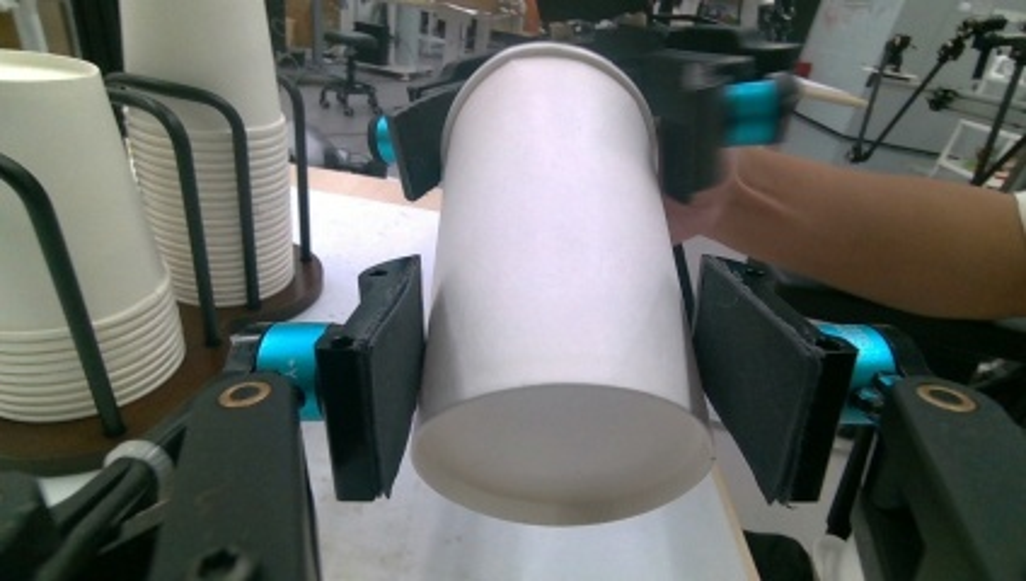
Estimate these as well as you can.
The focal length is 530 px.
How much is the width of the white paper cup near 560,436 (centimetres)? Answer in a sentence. The physical width of the white paper cup near 560,436 comes out to 4.6 centimetres.
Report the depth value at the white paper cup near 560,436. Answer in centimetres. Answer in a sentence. The white paper cup near 560,436 lies at roughly 8.7 centimetres from the camera.
